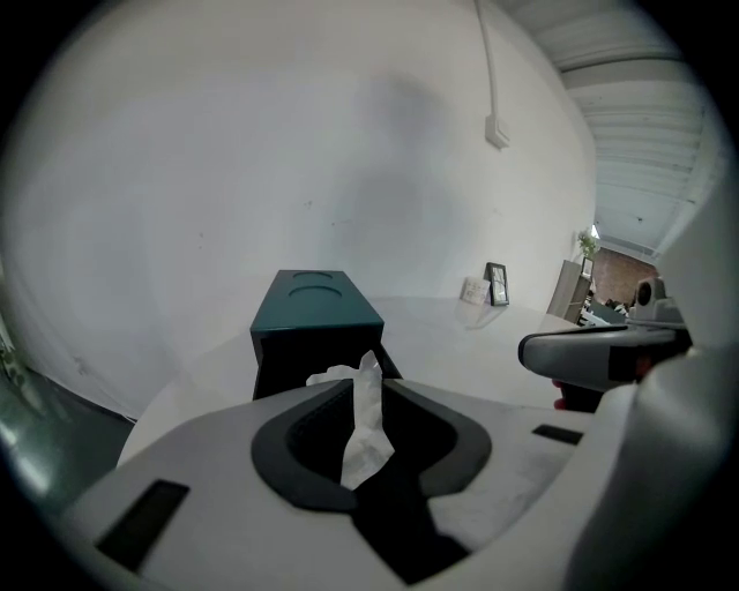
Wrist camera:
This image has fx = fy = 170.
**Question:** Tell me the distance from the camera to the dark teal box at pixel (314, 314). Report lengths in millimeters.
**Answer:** roughly 202 millimeters

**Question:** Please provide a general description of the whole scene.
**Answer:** A wide-angle view shows a white table against a plain white wall, with parts of a gripper in the foreground. A dark teal and black box stands on the table, and a crumpled white piece of tissue appears in front of it. Framed items rest further along the table, and a wider room with a pale ceiling is visible at the right.

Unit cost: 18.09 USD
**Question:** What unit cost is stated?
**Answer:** The stated unit cost is 18.09 USD.

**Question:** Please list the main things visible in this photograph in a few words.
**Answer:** Box, crumpled tissue, table, picture frame, wall, gripper parts

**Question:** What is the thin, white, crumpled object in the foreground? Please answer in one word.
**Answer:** Tissue

